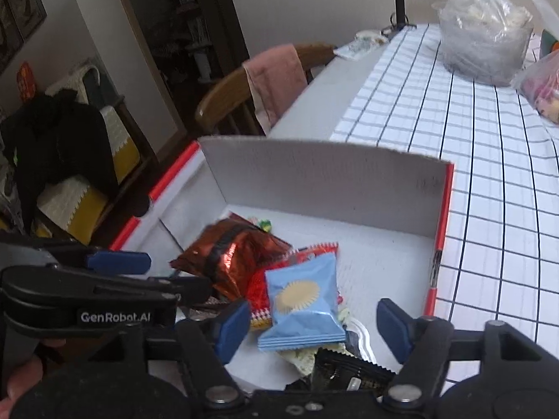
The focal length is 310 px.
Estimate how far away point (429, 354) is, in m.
0.072
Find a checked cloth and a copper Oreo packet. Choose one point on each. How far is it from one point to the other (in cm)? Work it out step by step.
Checked cloth: pixel (530, 198), depth ≈ 33.5 cm
Copper Oreo packet: pixel (234, 257), depth ≈ 27.6 cm
Offset in the image plane ≈ 36.0 cm
Depth offset = 33.5 - 27.6 = 5.9 cm
Straight-line distance = √(offset in the image plane² + depth offset²) = √(36.0² + 5.9²) = 36.5 cm
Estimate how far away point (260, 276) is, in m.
0.294
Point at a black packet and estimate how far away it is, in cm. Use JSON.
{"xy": [348, 373], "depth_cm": 16.4}
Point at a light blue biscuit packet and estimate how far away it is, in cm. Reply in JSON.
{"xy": [303, 298], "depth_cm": 21.7}
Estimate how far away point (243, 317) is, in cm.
11.0
